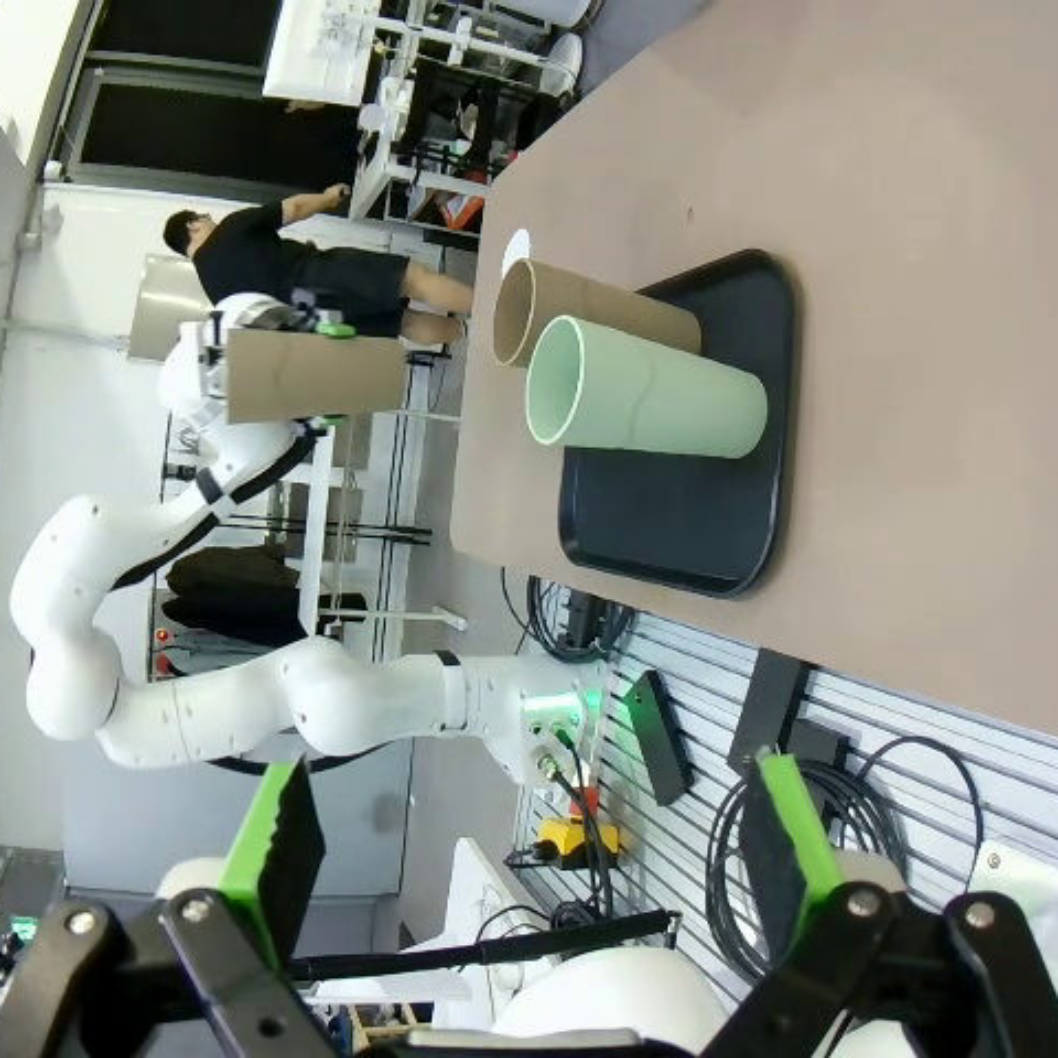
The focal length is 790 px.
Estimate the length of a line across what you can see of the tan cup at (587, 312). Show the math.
Real span: about 16.3 cm
Edges: (494, 312), (691, 312)
Span in pixels = 691 - 494 = 197 px
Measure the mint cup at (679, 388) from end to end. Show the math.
Real span: about 17.3 cm
Edges: (527, 378), (765, 395)
Span in pixels = sqrt((765 - 527)^2 + (395 - 378)^2) = 239 px
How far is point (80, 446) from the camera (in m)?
3.990
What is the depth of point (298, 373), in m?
0.693
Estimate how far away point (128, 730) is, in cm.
90.7
